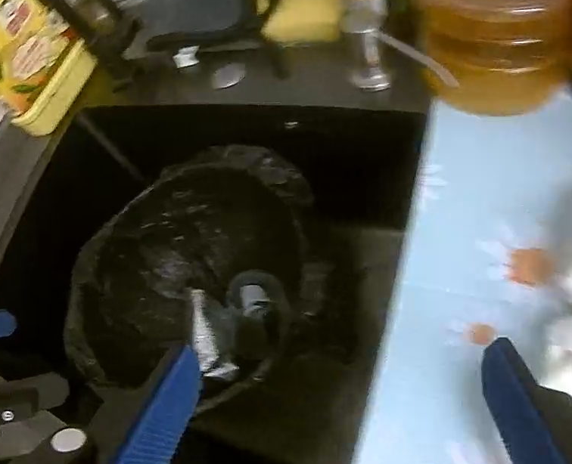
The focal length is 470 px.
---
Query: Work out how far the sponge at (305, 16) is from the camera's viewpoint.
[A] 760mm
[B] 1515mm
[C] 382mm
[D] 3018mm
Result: C
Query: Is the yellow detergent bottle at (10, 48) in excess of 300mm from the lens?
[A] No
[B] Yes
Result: B
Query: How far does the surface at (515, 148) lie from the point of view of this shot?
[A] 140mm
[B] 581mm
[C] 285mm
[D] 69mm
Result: C
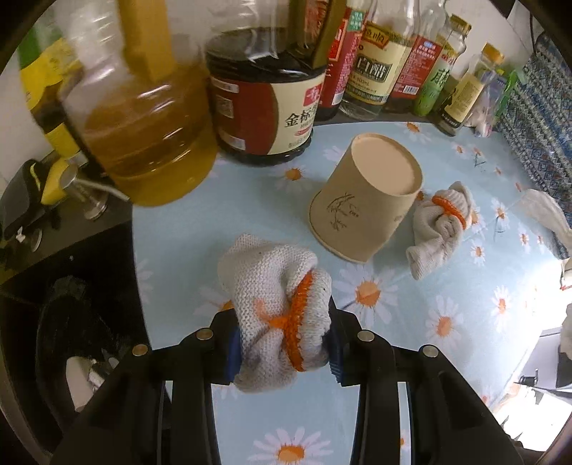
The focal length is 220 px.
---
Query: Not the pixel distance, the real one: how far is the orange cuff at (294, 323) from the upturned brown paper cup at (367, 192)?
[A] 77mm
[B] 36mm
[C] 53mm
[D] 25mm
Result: A
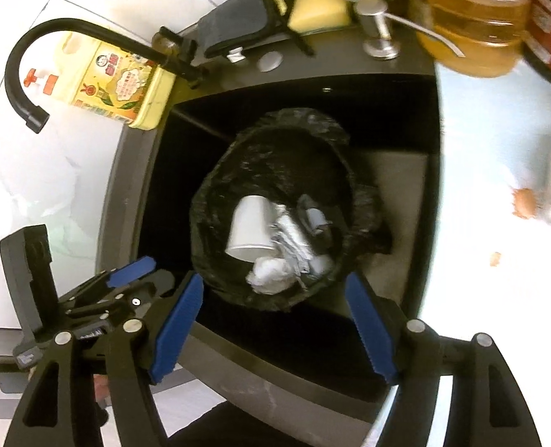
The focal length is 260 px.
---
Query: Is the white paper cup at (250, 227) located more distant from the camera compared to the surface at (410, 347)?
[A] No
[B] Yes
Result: B
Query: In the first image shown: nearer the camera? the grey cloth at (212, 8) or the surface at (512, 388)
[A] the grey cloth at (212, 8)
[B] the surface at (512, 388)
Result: B
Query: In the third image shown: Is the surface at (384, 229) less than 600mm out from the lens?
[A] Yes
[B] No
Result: A
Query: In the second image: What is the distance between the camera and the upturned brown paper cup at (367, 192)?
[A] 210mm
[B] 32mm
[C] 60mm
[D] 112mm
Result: D
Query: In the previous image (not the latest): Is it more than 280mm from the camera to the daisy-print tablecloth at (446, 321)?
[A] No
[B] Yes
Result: A
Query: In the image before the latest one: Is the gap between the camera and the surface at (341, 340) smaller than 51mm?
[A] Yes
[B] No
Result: B
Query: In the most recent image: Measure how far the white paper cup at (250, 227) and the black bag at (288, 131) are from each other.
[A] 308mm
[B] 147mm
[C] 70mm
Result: B
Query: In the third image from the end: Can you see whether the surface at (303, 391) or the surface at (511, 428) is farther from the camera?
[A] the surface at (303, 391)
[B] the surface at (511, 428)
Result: A
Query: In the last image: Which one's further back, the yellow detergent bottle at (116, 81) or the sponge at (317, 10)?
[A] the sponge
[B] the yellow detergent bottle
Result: B
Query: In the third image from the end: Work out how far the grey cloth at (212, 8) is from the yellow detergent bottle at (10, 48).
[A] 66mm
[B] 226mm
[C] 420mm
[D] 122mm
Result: B
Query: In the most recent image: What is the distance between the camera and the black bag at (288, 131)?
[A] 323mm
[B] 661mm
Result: A
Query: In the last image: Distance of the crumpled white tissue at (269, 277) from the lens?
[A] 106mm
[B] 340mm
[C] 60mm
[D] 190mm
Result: B
